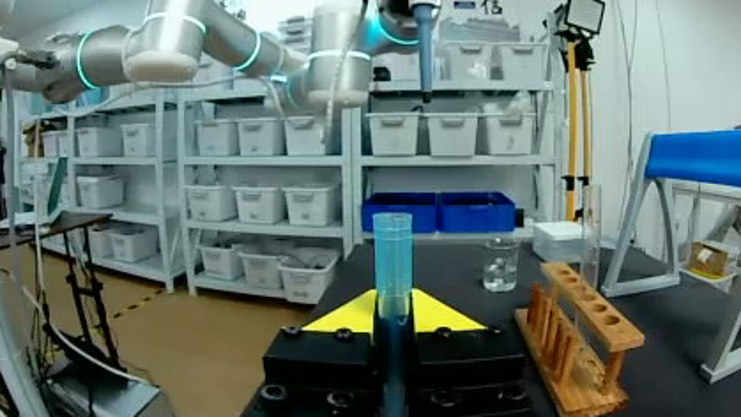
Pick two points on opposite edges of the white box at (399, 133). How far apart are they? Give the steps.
Actual size ≈ 26.0 cm
Opposite edges: (370, 133), (418, 133)
Apparent size = 418 - 370 = 48 px
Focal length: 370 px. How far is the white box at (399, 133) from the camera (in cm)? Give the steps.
Distance = focal length × actual size / apparent size = 370 × 26.0 / 48 = 200.4 cm
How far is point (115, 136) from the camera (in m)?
2.527
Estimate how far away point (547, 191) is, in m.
2.434
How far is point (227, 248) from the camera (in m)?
2.262
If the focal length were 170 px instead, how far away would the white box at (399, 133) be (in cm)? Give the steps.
Distance = focal length × actual size / apparent size = 170 × 26.0 / 48 = 92.1 cm
